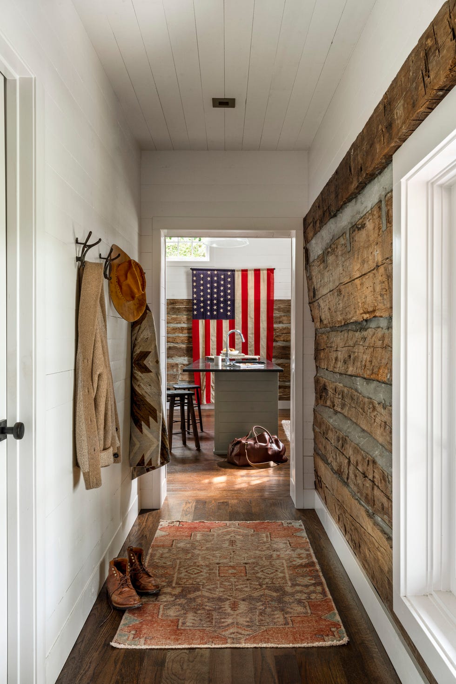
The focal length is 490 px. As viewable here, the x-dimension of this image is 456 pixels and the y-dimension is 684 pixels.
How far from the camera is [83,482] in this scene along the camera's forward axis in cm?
215

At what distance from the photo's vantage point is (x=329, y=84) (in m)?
2.69

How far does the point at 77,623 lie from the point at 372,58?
2639 mm

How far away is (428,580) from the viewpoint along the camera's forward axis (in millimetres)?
1657

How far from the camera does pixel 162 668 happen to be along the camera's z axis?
1.82 m

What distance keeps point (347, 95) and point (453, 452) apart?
72.1 inches

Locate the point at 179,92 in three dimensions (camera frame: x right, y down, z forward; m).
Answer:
(-0.28, -1.41, 2.78)

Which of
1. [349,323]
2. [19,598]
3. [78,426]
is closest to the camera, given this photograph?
[19,598]

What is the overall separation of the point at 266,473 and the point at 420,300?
316cm

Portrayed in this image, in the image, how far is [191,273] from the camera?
26.3 ft

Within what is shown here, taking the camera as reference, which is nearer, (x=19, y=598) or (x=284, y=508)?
(x=19, y=598)

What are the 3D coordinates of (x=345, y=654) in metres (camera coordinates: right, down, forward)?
(0.45, 1.20, 1.89)

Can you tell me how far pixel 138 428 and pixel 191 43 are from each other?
219 centimetres

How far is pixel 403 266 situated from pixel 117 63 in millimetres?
1826

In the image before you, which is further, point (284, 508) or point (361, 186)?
point (284, 508)

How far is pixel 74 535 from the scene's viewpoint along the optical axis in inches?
79.7

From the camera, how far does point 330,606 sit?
2.22 m

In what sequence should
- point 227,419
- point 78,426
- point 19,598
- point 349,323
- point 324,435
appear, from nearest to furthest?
point 19,598 → point 78,426 → point 349,323 → point 324,435 → point 227,419

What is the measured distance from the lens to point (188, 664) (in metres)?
1.84

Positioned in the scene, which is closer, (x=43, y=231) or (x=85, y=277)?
(x=43, y=231)

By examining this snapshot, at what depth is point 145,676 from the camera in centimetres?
177

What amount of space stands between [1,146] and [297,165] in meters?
2.53

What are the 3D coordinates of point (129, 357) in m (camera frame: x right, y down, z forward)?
(-0.64, 0.10, 3.19)
